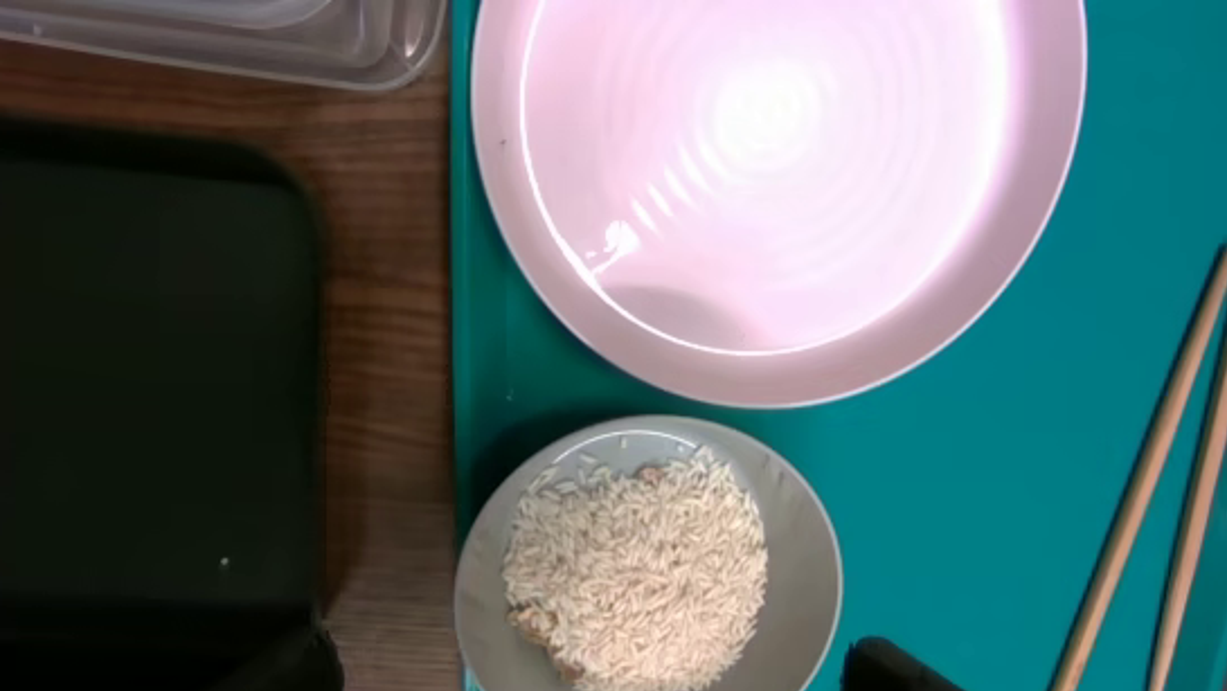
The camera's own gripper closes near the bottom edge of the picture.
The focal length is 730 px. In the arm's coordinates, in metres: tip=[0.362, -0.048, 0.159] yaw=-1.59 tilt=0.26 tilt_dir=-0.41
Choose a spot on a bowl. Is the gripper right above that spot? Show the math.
Bowl: at (775, 167)
Spot straight below the gripper: (544, 402)
Error right in the picture: about 0.076 m
Error up in the picture: about 0.078 m
Picture right, in the arm's axes = (cos(yaw), sin(yaw)) = (cos(-1.59), sin(-1.59)) = (-0.019, -1.000)
Picture up, in the arm's axes = (-sin(yaw), cos(yaw)) = (1.000, -0.019)
Move = error right * picture right + error up * picture up = 0.076 * (-0.019, -1.000) + 0.078 * (1.000, -0.019) = (0.077, -0.077) m
Goal = tip + move = (0.362, -0.048) + (0.077, -0.077) = (0.439, -0.125) m
Length of the move = sqrt(0.077^2 + (-0.077)^2) = 0.109 m
Lined up (within 0.02 m)? 0.109 >= 0.02, so no
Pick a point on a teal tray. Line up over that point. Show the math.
Teal tray: at (964, 464)
Spot straight below the gripper: (544, 402)
Error right in the picture: about 0.158 m
Error up in the picture: about -0.027 m
Picture right, in the arm's axes = (cos(yaw), sin(yaw)) = (cos(-1.59), sin(-1.59)) = (-0.019, -1.000)
Picture up, in the arm's axes = (-sin(yaw), cos(yaw)) = (1.000, -0.019)
Move = error right * picture right + error up * picture up = 0.158 * (-0.019, -1.000) + (-0.027) * (1.000, -0.019) = (-0.030, -0.157) m
Goal = tip + move = (0.362, -0.048) + (-0.030, -0.157) = (0.332, -0.205) m
Length of the move = sqrt((-0.030)^2 + (-0.157)^2) = 0.160 m
Lined up before moving (within 0.02 m)? 0.160 >= 0.02, so no
